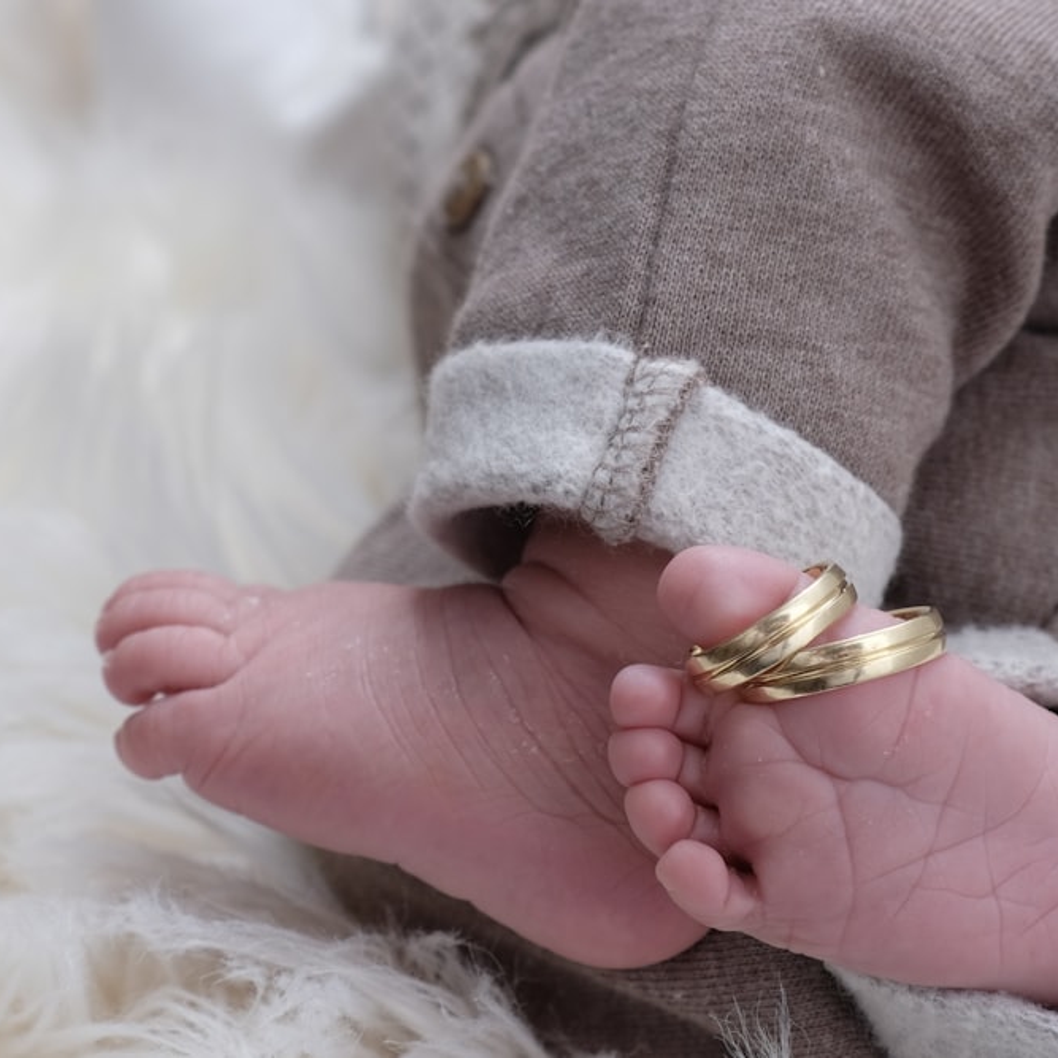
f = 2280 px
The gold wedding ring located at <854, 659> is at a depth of 23.1 cm.
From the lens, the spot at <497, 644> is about 26.6 cm away.
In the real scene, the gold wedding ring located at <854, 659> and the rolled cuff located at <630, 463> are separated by 3.4 cm, point to point.
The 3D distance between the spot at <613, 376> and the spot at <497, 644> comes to 3.6 cm.
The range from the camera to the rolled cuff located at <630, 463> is 24.9 cm.
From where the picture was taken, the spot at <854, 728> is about 23.5 cm away.
